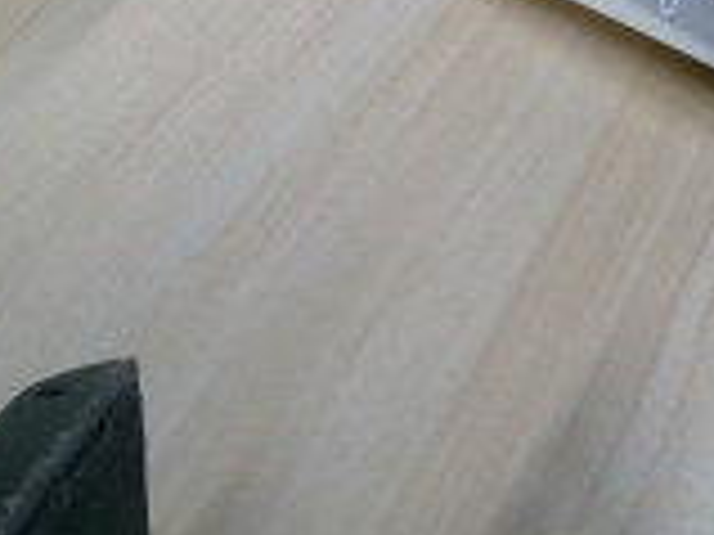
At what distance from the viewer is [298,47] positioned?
15.7cm

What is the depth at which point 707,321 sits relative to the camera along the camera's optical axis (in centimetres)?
14.4

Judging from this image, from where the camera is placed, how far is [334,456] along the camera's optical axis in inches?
5.00

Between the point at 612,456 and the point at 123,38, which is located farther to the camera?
the point at 123,38

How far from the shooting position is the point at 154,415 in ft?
0.416

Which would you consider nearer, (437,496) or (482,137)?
(437,496)

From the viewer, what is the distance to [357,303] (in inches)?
5.43

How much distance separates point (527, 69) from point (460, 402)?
0.194ft

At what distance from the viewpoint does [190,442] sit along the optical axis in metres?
0.126

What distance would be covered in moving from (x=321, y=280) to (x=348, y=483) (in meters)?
0.029

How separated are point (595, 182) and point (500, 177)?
0.015 m

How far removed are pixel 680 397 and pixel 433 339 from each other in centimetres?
3.7

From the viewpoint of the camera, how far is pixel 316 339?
135mm

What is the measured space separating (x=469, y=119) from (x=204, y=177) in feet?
0.139

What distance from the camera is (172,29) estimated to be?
156mm

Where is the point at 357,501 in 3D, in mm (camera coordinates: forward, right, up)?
(125, 0, -30)

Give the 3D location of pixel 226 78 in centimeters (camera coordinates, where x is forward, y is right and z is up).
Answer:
(15.3, -2.0, 2.8)

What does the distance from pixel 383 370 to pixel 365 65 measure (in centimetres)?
5.1

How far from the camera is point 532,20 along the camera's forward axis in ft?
0.545

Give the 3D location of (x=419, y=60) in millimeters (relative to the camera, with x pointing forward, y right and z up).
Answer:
(159, 10, 33)

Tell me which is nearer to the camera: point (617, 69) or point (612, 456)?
point (612, 456)
